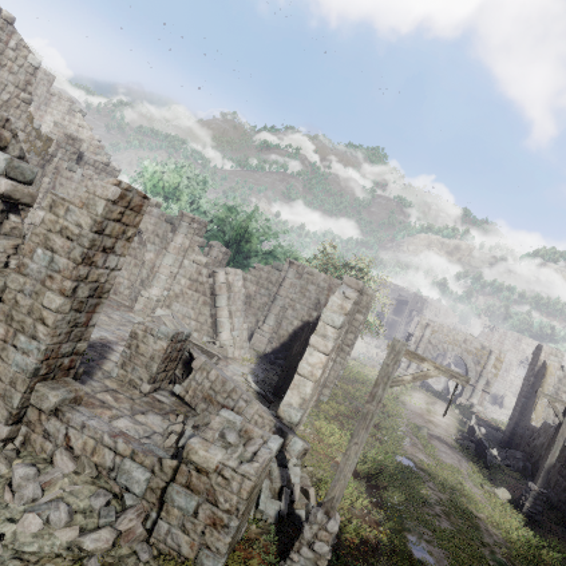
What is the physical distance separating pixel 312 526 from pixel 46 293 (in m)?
6.68

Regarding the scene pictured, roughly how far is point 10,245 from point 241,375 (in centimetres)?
1205

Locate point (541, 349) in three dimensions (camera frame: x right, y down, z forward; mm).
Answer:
(16869, 4353, 27917)

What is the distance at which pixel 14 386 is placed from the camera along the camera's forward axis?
831 centimetres

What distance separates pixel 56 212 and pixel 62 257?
92 centimetres

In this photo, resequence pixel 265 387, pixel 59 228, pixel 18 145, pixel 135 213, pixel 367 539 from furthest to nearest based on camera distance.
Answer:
pixel 265 387 > pixel 18 145 > pixel 367 539 > pixel 135 213 > pixel 59 228

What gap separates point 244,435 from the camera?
8.40 metres

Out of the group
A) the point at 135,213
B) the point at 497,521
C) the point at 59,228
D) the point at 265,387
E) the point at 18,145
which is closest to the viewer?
the point at 59,228

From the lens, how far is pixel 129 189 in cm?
862

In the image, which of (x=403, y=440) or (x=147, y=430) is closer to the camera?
(x=147, y=430)

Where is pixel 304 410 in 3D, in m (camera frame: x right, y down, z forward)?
(0.70, 4.16, 14.21)

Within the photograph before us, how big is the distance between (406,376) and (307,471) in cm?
613

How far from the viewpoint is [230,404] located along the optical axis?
1307 cm

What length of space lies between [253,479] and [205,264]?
1707cm

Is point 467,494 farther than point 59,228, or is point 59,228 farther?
point 467,494

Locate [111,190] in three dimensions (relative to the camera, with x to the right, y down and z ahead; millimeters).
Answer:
(-3275, -1770, 8171)

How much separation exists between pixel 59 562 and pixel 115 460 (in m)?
1.82

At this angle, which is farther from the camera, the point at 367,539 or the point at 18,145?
the point at 18,145

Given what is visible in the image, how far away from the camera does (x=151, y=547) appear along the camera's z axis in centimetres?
736

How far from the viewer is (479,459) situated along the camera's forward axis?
2191 cm

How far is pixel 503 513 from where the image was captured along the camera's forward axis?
588 inches

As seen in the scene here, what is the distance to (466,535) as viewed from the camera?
12603mm

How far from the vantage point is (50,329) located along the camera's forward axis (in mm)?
8252
